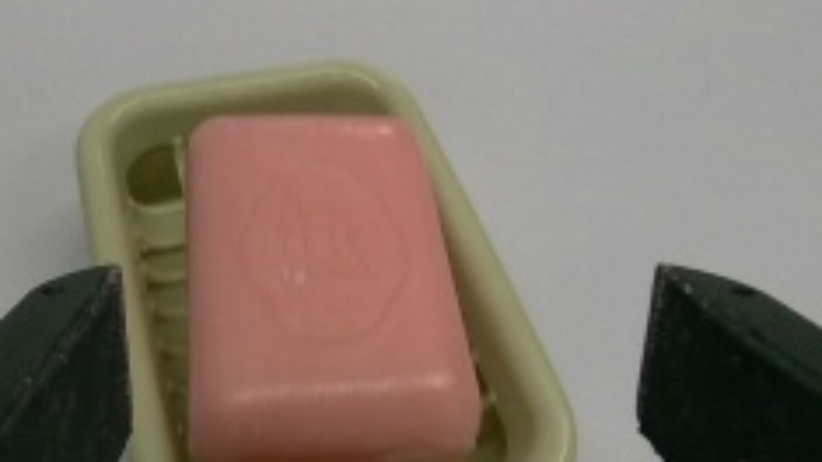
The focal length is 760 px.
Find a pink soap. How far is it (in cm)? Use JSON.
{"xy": [334, 369], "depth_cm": 13.4}
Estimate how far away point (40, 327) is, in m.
0.082
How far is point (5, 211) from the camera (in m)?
0.204
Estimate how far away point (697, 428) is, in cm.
8.9
